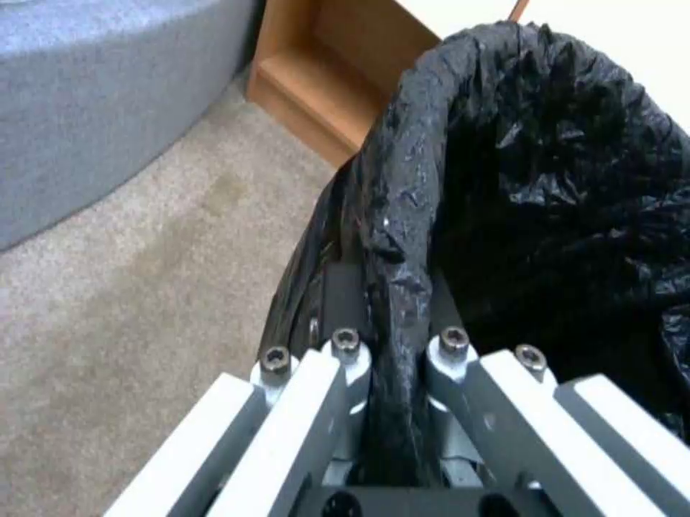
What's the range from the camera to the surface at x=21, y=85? Depth: 11.8 in.
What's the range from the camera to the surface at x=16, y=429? Depth: 12.1 in.
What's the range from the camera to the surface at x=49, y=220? Depth: 15.9 in.
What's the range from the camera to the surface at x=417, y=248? Depth: 4.2 in.
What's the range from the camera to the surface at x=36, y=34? Depth: 11.8 in.
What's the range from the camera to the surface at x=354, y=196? Depth: 5.2 in.
